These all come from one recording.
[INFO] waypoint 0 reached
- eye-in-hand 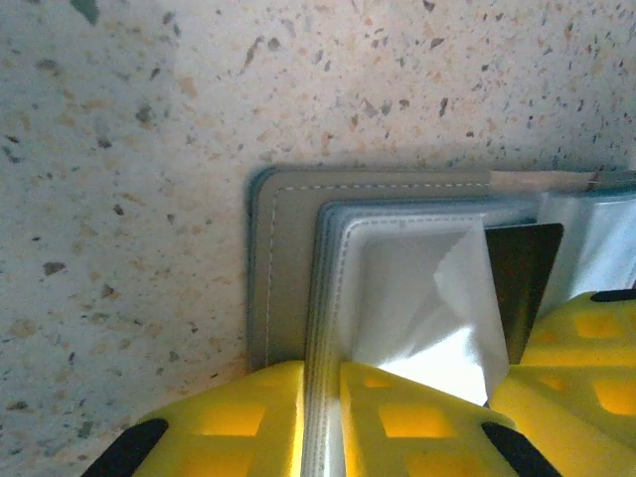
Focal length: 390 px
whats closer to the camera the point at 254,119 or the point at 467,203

point at 254,119

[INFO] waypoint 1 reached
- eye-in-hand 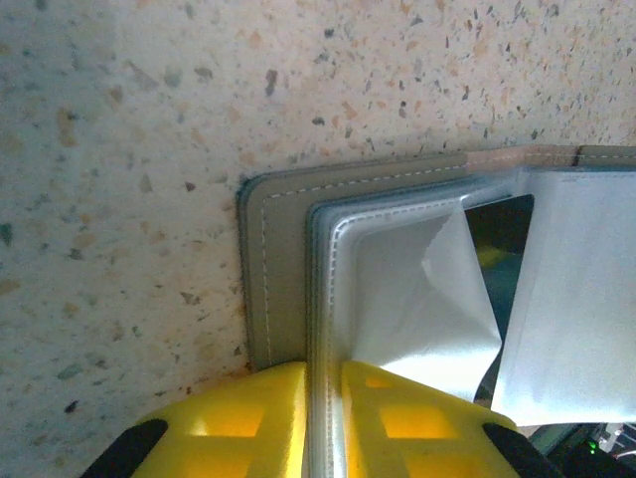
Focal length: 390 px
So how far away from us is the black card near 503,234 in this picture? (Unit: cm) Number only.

10.0

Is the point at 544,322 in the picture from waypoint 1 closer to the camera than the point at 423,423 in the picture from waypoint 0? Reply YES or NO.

NO

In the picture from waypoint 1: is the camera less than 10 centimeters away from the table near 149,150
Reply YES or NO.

YES

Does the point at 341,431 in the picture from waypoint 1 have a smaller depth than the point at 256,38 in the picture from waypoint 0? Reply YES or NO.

NO

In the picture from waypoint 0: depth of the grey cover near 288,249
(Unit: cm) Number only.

8.2

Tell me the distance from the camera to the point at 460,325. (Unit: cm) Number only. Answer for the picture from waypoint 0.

10.0

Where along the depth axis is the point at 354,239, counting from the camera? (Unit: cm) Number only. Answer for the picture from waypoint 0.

7.9

